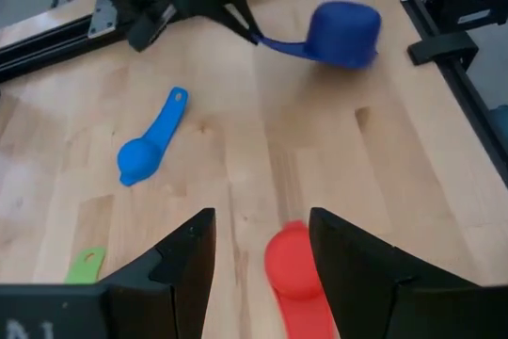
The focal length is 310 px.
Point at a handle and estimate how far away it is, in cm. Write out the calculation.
Location: (162, 130)
Edges: (154, 143), (186, 91)
Apparent size = √((186 − 154)² + (143 − 91)²) = 61 px
True size ≈ 7.6 cm
Distance from the camera = focal length × true size / apparent size = 310 × 7.6 / 61 = 38.6 cm
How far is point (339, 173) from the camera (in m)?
0.287
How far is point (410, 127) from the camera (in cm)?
28.7
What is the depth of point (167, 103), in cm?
37.9
